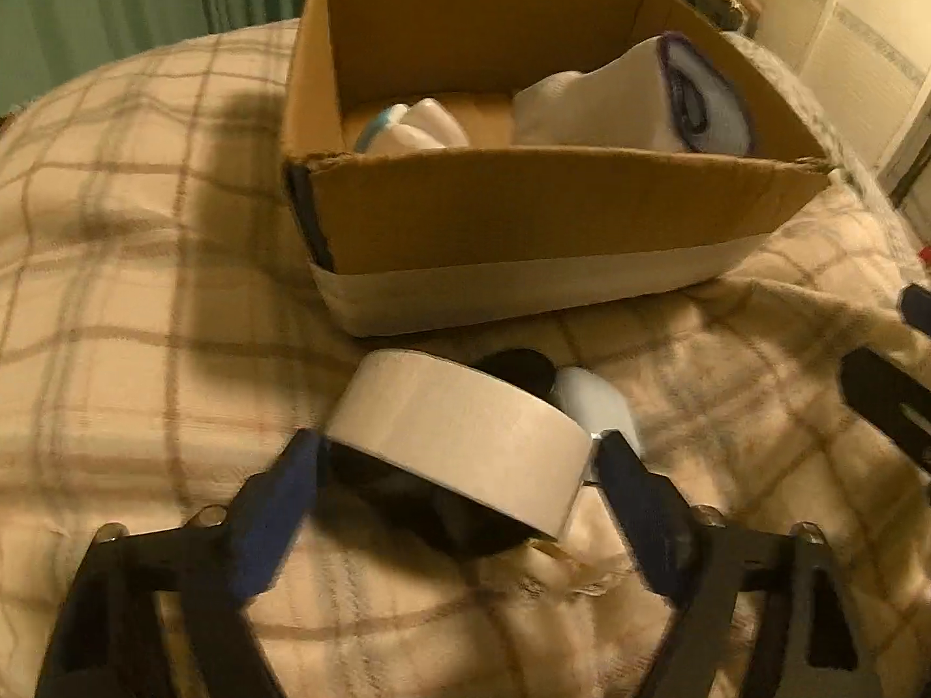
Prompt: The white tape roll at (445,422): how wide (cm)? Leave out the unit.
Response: 2.9

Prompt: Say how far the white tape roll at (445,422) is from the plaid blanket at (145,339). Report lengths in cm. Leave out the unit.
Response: 10.7

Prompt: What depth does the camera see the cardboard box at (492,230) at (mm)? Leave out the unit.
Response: 103

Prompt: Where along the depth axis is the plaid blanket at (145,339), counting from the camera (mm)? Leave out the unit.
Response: 107

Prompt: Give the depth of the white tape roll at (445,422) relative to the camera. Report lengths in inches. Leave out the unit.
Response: 3.7

